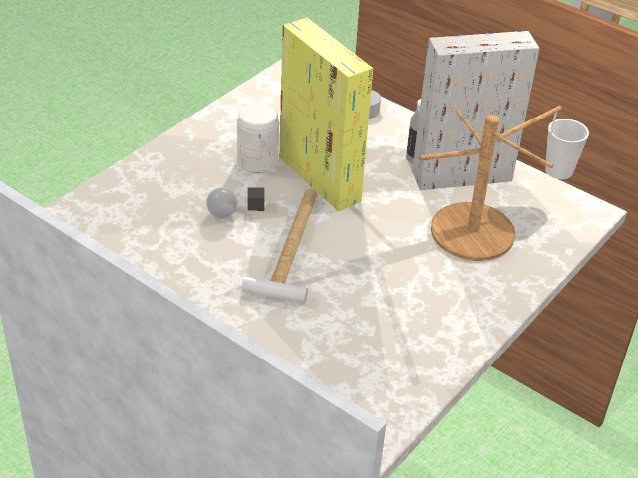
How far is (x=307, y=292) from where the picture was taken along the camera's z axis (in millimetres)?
1904

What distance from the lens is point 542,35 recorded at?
237.3cm

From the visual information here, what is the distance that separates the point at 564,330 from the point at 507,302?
91.0 centimetres

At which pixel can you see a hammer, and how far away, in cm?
(285, 259), 194.3 cm

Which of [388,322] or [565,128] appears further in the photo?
[565,128]

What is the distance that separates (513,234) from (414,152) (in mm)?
262

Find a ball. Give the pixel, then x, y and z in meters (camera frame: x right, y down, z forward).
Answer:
[221,202], at (-0.176, -0.066, 2.017)

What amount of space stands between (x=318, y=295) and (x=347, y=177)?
0.821 ft

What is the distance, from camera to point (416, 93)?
2.688 m

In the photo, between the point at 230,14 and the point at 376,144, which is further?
the point at 230,14

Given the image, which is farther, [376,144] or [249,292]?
[376,144]

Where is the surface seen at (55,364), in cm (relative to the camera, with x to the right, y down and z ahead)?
(-49.0, 23.4, 207.0)

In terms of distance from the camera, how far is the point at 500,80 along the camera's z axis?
6.582 feet

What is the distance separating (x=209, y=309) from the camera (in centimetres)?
187.9

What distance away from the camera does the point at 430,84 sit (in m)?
2.005

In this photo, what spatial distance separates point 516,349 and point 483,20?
0.918 metres

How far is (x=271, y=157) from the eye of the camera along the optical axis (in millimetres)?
2144

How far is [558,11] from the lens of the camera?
231.7 cm

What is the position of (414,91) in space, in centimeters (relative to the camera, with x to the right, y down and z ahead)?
(23.0, -35.7, 268.8)
